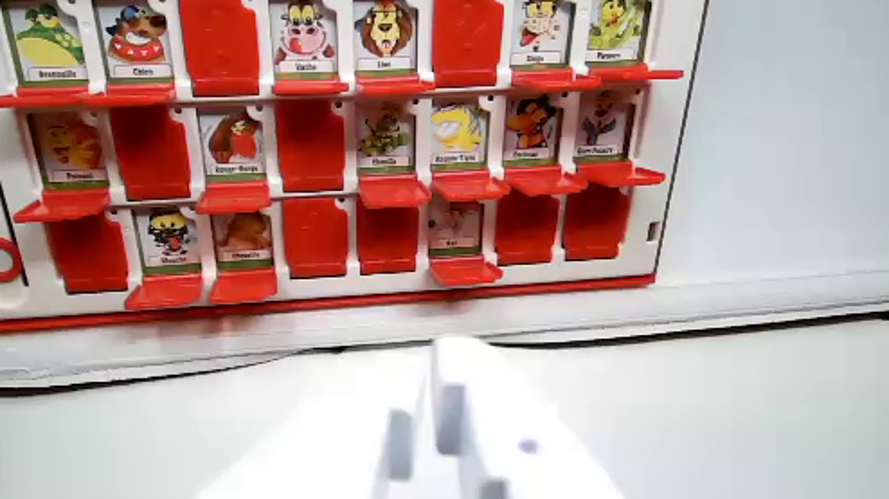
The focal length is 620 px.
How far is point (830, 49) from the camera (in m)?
0.322
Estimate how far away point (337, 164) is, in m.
0.260
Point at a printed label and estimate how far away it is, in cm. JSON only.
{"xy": [42, 33], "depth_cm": 23.4}
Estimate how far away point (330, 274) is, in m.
0.280
